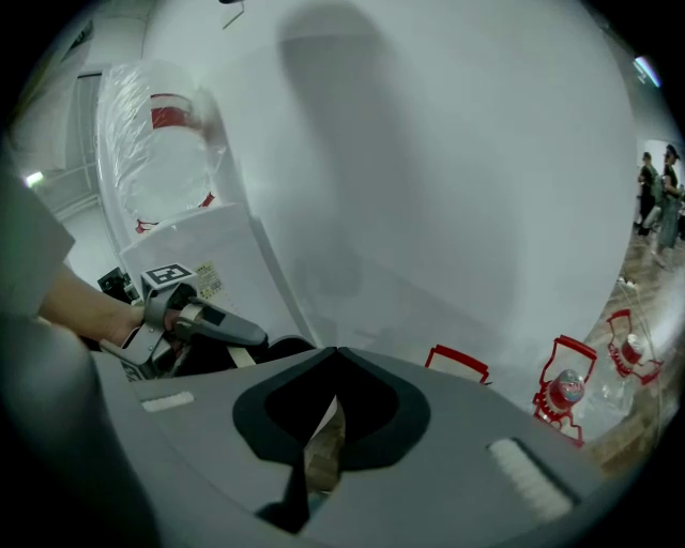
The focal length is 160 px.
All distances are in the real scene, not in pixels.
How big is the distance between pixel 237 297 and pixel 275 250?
150 millimetres

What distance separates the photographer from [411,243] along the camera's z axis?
0.27 metres

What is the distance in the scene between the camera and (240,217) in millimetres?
320

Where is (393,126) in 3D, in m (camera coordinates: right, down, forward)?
(0.073, -0.211, 0.182)

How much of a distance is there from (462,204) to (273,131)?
35.9cm

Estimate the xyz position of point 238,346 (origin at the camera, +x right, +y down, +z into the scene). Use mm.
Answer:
(-113, 80, 147)

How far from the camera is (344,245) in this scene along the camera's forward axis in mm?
323

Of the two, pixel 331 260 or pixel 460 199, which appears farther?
pixel 331 260

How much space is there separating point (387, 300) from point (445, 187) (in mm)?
251

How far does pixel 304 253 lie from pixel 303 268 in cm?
4.5

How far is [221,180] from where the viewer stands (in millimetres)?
322

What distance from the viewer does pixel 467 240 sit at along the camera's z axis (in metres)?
0.23

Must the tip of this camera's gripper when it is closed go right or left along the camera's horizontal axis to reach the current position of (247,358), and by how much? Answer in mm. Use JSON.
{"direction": "left", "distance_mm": 94}

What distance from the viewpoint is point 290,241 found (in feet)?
1.21

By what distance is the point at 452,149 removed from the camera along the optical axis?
17.0 centimetres

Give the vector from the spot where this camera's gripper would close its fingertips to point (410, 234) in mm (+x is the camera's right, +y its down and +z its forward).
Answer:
(123, -117, 156)

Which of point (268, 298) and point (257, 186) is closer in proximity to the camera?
point (257, 186)

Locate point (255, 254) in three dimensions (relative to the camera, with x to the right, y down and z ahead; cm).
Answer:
(-21.2, -4.4, 36.1)

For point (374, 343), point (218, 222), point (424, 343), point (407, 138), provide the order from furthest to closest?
point (374, 343) > point (424, 343) > point (218, 222) > point (407, 138)

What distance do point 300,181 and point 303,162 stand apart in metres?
0.04

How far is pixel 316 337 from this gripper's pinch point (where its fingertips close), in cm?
48.7

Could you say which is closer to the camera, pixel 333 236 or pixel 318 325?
pixel 333 236

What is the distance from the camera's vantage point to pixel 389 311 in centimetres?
37.4

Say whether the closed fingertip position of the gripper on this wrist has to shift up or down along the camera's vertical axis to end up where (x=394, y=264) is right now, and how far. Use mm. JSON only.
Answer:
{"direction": "up", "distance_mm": 67}

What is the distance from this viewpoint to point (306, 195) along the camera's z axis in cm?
29.1

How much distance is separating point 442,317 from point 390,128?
14.69 inches

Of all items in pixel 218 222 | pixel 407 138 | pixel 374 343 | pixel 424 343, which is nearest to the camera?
pixel 407 138
